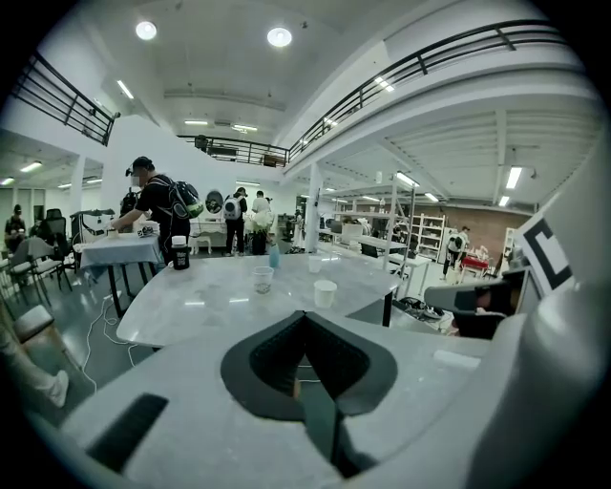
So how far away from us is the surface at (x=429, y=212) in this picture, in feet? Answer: I'd say 16.2 feet.
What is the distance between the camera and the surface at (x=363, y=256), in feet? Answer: Roughly 9.3 feet from the viewpoint.
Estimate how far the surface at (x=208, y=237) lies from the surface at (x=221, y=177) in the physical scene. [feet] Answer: Best guess: 5.2 feet.
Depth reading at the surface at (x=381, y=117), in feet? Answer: Roughly 5.1 feet from the viewpoint.
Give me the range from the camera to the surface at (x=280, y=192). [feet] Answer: The surface at (x=280, y=192) sits about 18.1 feet away.
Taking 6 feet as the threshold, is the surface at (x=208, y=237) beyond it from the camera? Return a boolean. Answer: True
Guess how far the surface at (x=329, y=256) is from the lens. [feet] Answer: It's about 3.5 feet away.
